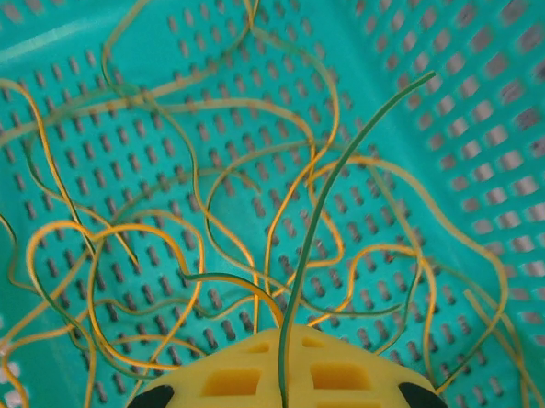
- point (515, 257) to point (62, 164) straight line (inches): 8.1
- farther item, point (515, 257) vs point (197, 139): point (197, 139)
- point (148, 242) depth estimate (inches): 6.6
- camera-to-point (19, 395) distance (inches): 5.4
- camera depth of point (521, 344) (inches): 6.1
